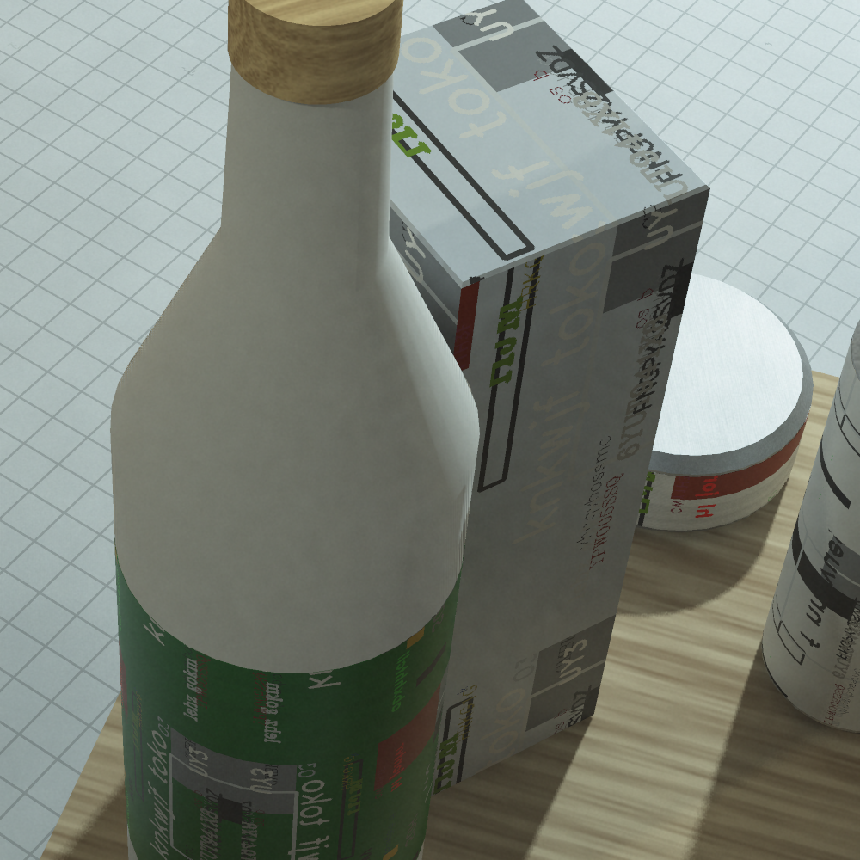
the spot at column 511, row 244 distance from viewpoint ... 19.5 inches
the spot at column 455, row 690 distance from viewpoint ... 23.9 inches
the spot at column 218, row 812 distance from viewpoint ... 20.8 inches
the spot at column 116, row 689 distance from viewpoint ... 26.0 inches
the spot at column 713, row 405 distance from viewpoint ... 27.6 inches
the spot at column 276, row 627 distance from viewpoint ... 18.6 inches
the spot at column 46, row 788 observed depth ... 25.1 inches
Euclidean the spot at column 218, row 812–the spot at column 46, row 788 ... 4.8 inches
